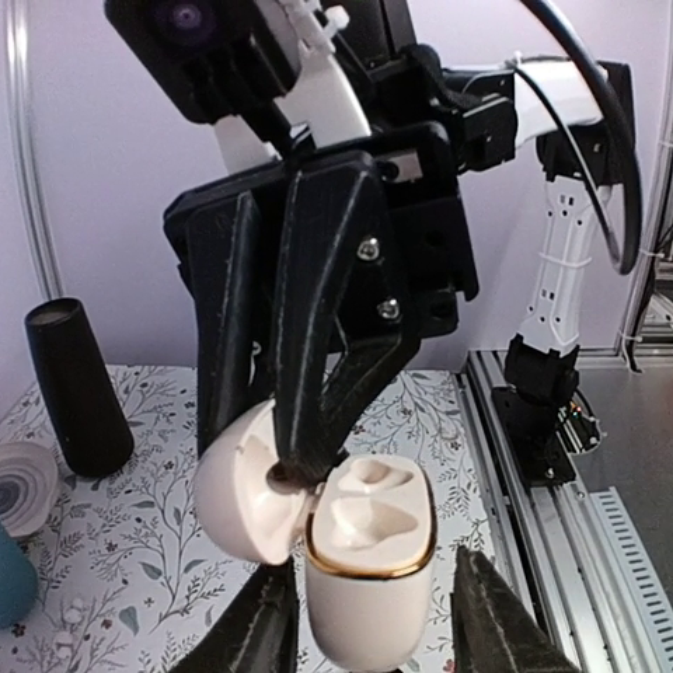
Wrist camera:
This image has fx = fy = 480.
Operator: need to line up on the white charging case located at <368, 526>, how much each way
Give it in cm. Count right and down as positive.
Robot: [-0.1, -2.5]
